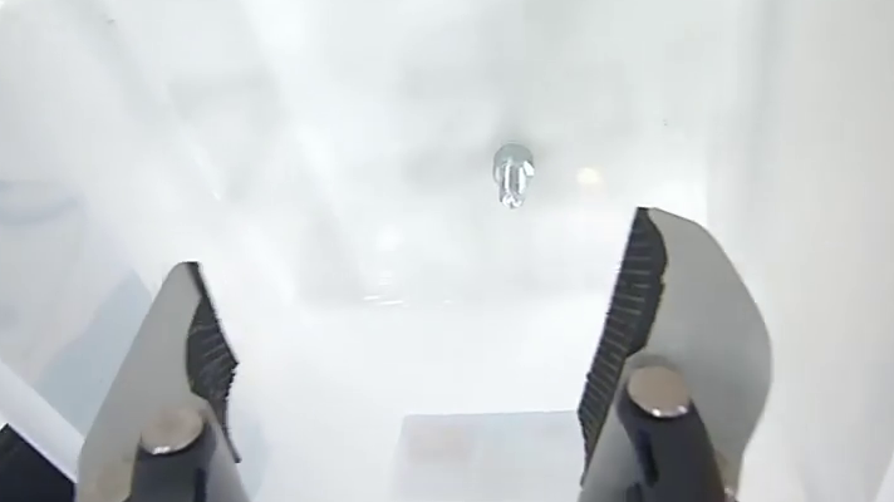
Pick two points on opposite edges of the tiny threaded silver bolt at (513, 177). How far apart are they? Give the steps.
Physical size ≈ 2.0 cm
Endpoints: (513, 143), (513, 207)
Apparent size = 207 - 143 = 64 px
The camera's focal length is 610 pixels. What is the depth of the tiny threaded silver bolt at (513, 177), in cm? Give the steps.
Distance from the camera = focal length × physical size / apparent size = 610 × 2.0 / 64 = 19.1 cm
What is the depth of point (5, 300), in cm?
14.6
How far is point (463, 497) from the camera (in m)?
0.17
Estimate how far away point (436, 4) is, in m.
0.16
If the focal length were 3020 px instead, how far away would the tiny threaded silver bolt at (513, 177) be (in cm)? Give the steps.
Distance from the camera = focal length × physical size / apparent size = 3020 × 2.0 / 64 = 94.4 cm
